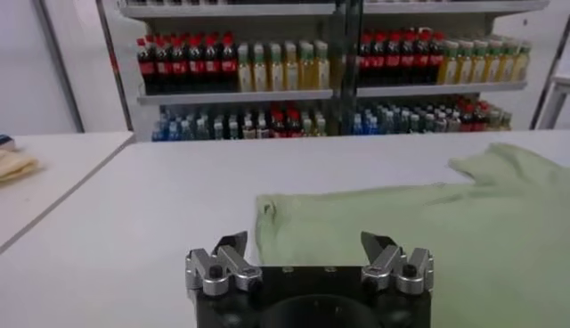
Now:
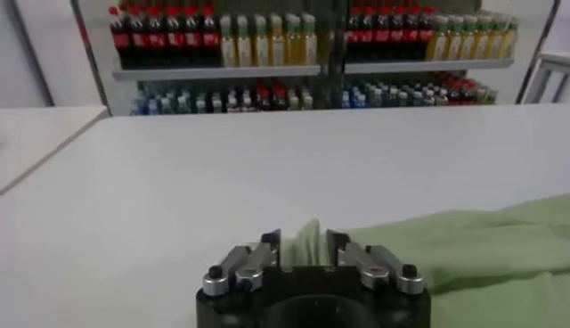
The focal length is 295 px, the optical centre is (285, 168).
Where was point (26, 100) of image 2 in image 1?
[59, 124]
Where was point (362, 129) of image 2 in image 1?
[367, 156]
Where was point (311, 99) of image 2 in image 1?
[324, 121]
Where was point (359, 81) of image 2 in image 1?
[371, 104]
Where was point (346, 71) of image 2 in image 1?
[358, 95]
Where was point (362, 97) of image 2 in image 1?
[374, 119]
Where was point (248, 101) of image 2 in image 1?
[262, 123]
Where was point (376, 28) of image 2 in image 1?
[387, 54]
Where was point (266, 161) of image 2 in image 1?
[277, 186]
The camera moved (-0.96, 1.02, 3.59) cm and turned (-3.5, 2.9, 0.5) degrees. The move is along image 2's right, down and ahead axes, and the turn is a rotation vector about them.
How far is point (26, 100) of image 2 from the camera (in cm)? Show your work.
In image 1: (59, 124)
Lens distortion: small
With the camera's turn undone = (59, 124) rotated by (3.5, -2.9, -0.5) degrees = (31, 105)
Disparity in x = 31 - 26 = 5 px, too small to triangulate
Depth by eye: about 188.5 cm
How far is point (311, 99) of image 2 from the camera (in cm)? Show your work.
In image 1: (324, 121)
Lens distortion: small
With the camera's turn undone = (324, 121) rotated by (3.5, -2.9, -0.5) degrees = (309, 102)
Disparity in y = 102 - 99 = 3 px, too small to triangulate
Depth by eye: about 140.9 cm
